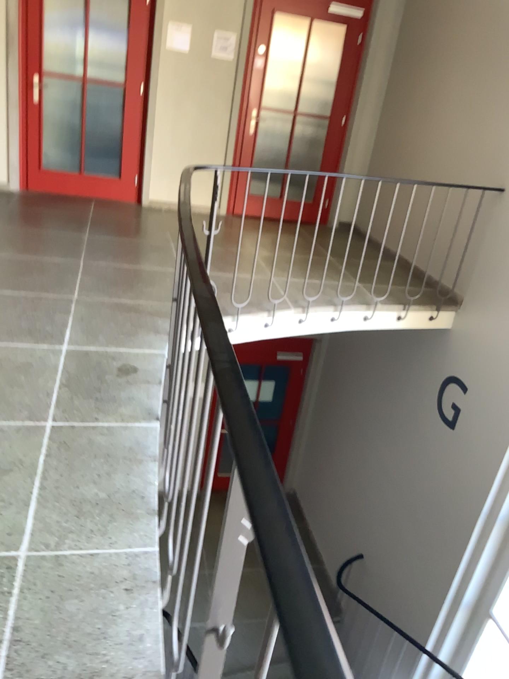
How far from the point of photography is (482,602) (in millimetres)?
4262

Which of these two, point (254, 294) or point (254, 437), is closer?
point (254, 437)

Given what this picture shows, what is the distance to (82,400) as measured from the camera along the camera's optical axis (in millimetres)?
2434

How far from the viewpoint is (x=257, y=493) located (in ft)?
2.21

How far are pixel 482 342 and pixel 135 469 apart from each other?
2.99 metres

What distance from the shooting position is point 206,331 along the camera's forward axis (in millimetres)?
1129

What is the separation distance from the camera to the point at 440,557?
179 inches

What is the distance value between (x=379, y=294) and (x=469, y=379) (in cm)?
95

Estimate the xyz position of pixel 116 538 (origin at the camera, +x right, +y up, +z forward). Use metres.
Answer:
(-0.43, -0.63, 1.78)

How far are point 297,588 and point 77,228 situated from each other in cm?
456

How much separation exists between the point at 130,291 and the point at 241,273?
3.33 feet

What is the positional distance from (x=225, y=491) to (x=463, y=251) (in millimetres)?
4042

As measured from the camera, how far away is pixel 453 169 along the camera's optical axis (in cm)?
450

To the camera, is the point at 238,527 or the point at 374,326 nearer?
the point at 238,527

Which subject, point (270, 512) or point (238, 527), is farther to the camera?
point (238, 527)

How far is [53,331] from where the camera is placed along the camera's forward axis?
2.98 meters

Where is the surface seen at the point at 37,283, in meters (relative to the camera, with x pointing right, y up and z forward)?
(-1.36, 0.33, 3.53)

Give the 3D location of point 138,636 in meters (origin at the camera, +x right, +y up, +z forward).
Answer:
(-0.31, -0.78, 1.48)

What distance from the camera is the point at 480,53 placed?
4297 mm

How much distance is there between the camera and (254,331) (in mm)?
3793

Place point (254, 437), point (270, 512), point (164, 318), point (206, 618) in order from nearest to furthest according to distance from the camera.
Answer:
point (270, 512)
point (254, 437)
point (206, 618)
point (164, 318)

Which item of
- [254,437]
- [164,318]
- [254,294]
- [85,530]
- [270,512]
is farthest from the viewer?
[254,294]

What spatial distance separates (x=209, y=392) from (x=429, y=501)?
408 cm
